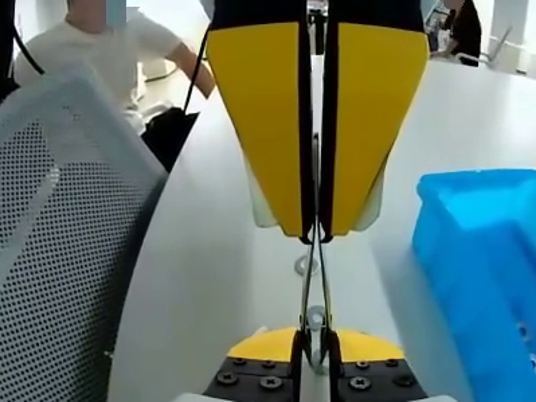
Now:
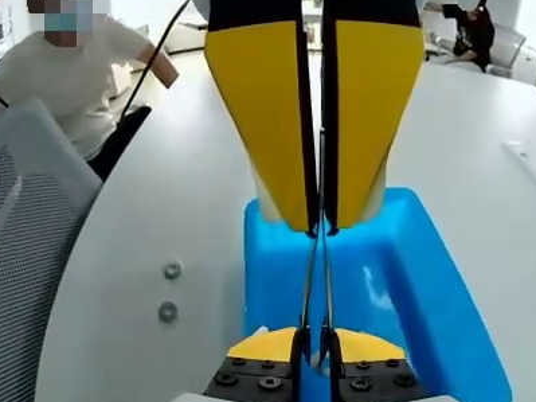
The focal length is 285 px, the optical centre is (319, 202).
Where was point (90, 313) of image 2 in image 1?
[189, 331]
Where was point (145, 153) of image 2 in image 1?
[217, 139]
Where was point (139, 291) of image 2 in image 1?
[264, 293]
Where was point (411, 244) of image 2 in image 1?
out of view
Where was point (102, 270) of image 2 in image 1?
[196, 272]
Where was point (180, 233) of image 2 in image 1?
hidden
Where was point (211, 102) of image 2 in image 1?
hidden
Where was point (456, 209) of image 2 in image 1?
out of view
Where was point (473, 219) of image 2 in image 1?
out of view
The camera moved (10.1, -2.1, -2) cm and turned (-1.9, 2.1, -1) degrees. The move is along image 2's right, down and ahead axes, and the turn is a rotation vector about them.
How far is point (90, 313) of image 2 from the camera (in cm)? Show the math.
In image 1: (189, 331)
Lens distortion: too large to triangulate
Depth by eye ≈ 15.9 cm
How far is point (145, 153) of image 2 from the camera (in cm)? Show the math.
In image 1: (217, 139)
Lens distortion: too large to triangulate
Depth by eye ≈ 32.2 cm
